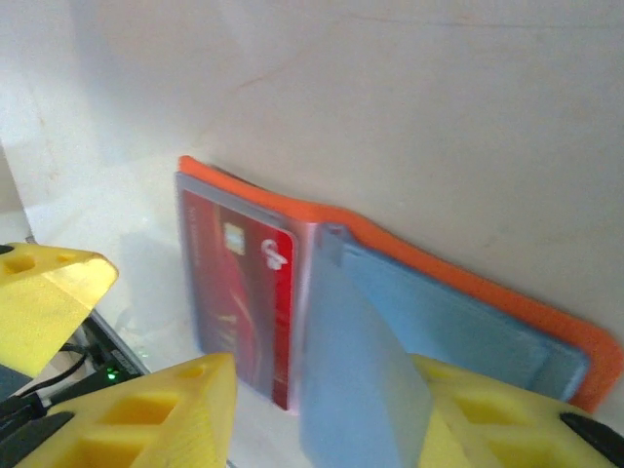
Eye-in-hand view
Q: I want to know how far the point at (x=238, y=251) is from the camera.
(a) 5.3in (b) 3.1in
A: a
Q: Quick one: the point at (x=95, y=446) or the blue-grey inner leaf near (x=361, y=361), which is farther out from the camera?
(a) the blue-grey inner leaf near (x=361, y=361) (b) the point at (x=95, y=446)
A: a
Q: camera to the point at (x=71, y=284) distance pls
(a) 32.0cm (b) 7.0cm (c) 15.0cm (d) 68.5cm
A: c
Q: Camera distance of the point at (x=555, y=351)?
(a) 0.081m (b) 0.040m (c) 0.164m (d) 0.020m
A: a
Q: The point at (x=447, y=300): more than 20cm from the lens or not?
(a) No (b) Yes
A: a
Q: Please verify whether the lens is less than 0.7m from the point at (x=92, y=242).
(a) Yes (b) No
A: a
